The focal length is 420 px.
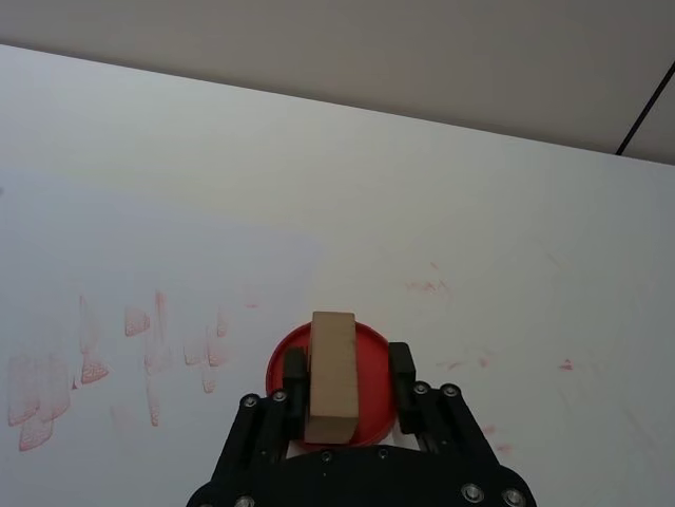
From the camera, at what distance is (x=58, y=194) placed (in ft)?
0.92

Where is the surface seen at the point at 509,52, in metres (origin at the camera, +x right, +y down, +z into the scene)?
(0.141, -0.167, 0.341)

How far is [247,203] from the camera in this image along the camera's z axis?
0.29 meters

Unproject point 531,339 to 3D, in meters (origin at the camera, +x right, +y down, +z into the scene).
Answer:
(0.109, 0.049, 0.234)

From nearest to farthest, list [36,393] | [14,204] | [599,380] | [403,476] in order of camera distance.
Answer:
1. [403,476]
2. [36,393]
3. [599,380]
4. [14,204]

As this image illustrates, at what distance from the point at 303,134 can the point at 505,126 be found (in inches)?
7.44

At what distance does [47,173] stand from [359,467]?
30.5cm

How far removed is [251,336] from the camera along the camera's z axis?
0.723 feet

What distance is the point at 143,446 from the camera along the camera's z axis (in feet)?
0.59

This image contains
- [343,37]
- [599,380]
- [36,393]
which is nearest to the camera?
[36,393]

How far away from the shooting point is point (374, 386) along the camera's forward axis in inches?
6.89

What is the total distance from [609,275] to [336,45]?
28.5 cm

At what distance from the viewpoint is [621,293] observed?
26.2 cm

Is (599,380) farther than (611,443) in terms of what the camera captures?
Yes

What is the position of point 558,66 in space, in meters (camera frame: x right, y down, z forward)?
(0.182, -0.156, 0.341)

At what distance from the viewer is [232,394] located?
0.20 meters

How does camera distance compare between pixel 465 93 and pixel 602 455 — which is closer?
pixel 602 455

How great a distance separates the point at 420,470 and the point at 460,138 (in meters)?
0.32

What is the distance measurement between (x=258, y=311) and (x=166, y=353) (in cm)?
5.2

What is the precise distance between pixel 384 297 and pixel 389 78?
228mm

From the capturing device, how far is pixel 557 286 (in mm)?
261

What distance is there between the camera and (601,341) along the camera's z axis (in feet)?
0.78

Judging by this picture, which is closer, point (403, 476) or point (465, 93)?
point (403, 476)
